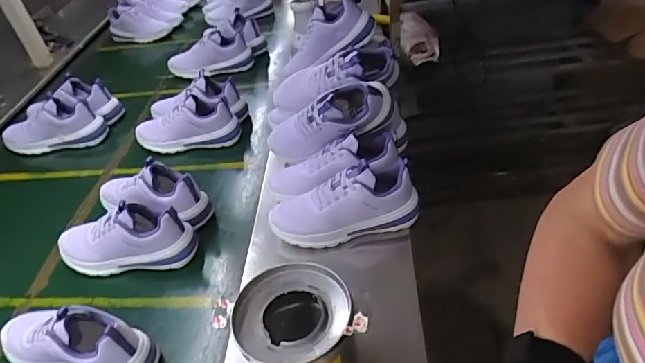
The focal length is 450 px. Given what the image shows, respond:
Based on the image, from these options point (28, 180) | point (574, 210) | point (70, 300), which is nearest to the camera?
point (574, 210)

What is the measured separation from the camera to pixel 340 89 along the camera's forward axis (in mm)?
764

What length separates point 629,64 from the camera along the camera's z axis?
1.268 m

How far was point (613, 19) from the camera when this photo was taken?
135.7cm

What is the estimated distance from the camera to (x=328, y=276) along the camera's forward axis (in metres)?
0.560

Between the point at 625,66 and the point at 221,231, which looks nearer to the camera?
the point at 221,231

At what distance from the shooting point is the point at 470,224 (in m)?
1.567

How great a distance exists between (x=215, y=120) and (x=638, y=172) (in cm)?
84.9

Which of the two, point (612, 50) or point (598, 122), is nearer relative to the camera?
point (612, 50)

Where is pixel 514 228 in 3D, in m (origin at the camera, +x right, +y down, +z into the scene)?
(0.650, 0.158, 1.527)

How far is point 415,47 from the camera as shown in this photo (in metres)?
1.304

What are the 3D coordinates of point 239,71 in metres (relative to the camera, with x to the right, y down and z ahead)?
(-0.244, -0.321, 1.322)

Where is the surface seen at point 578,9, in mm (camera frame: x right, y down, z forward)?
(856, -576, 1510)

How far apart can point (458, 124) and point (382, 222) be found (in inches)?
36.87

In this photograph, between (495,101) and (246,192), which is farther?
(495,101)

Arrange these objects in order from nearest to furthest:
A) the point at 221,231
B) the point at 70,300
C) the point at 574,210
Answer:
the point at 574,210 < the point at 70,300 < the point at 221,231

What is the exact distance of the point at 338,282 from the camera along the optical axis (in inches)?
21.65

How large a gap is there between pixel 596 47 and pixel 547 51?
5.40 inches

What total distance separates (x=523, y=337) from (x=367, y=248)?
0.453m

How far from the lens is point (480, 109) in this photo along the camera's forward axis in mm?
1533

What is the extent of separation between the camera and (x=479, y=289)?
1.398m

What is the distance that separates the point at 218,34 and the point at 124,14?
0.498m

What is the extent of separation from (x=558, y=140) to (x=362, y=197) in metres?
1.201
